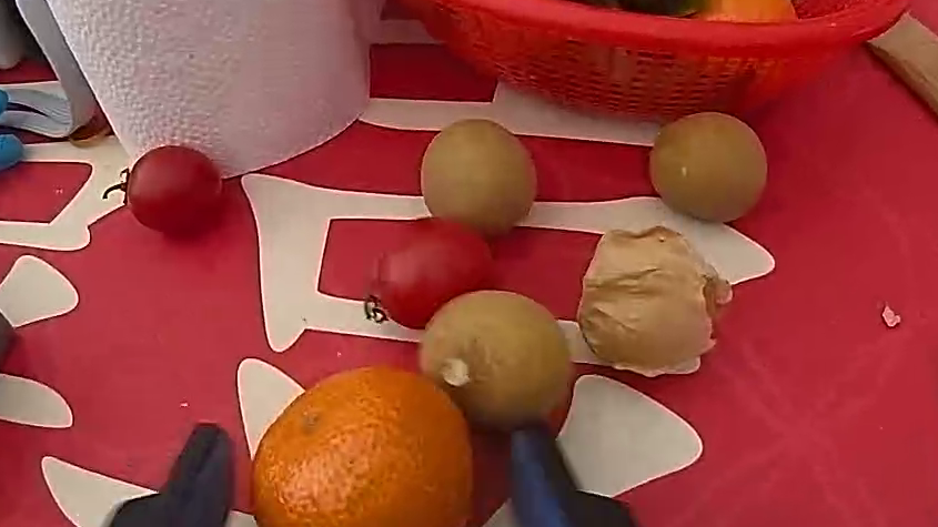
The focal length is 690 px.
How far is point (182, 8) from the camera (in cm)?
13.7
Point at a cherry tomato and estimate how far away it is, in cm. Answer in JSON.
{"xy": [431, 269], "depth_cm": 13.2}
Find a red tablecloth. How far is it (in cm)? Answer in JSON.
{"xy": [864, 448], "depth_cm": 11.2}
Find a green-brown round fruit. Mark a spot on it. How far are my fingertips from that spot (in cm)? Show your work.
Where the fingertips would meet: at (376, 451), depth: about 12.9 cm
Green-brown round fruit: at (497, 356), depth: about 11.3 cm
Forward = object depth - fingertip depth = 11.3 - 12.9 = -1.6 cm
Right of the fingertips: about 2.0 cm
Down from the fingertips: about -2.1 cm
Straight-line distance = sqrt(forward^2 + right^2 + down^2) = sqrt((-1.6)^2 + 2.0^2 + (-2.1)^2) = 3.3 cm
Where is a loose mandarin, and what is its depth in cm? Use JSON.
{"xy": [364, 476], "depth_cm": 9.7}
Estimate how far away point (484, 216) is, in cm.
14.0
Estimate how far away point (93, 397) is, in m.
0.146
